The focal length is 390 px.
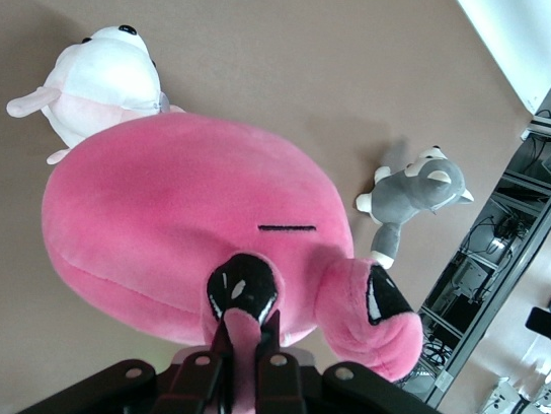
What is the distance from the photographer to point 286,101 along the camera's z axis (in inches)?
25.27

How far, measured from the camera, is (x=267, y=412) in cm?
9.0

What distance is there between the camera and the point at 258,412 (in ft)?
0.296

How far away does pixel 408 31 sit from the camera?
2.378 feet

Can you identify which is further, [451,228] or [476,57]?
[451,228]

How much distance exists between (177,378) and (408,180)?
0.729 meters

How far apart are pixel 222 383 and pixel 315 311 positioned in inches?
2.97

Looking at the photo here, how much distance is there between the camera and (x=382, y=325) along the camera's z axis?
0.164m

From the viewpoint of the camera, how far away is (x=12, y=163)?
1.537ft

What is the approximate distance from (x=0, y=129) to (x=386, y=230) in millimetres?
686

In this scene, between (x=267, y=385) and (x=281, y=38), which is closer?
(x=267, y=385)

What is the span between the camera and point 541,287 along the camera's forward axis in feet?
5.776

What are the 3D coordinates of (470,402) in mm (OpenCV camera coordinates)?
(931, 930, 1880)

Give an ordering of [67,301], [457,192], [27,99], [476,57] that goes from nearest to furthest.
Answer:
[27,99] < [67,301] < [457,192] < [476,57]

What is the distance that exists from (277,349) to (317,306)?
0.060m

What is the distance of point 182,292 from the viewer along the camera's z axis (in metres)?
0.170

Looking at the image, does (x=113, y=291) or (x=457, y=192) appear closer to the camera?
(x=113, y=291)

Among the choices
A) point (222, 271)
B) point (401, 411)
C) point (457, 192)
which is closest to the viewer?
point (401, 411)

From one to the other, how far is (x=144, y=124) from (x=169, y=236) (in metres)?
0.063

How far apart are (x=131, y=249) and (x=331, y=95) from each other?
22.97 inches

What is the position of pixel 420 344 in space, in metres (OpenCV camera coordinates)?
(0.062, 0.058, 0.168)

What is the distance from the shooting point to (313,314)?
0.621ft

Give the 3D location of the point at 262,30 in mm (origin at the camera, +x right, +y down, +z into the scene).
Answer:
(-19, -258, 569)
